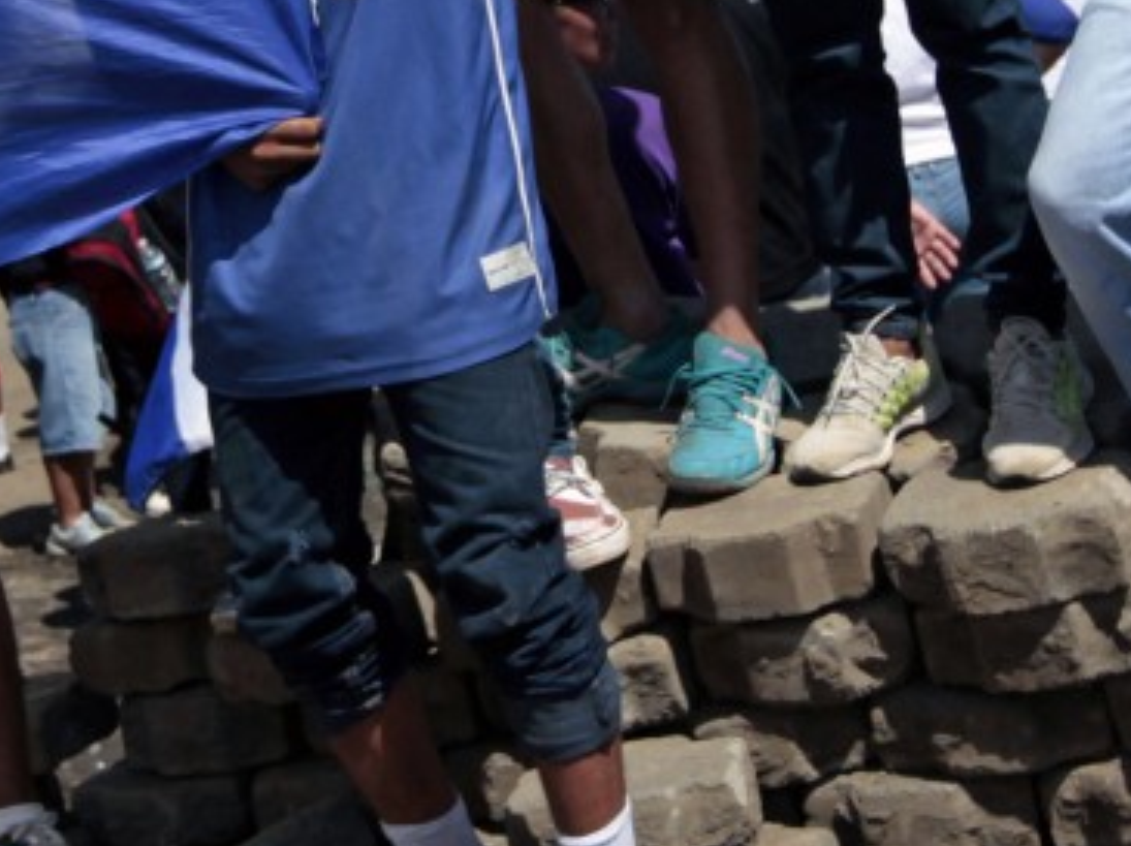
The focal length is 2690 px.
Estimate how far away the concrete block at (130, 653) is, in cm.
441.4
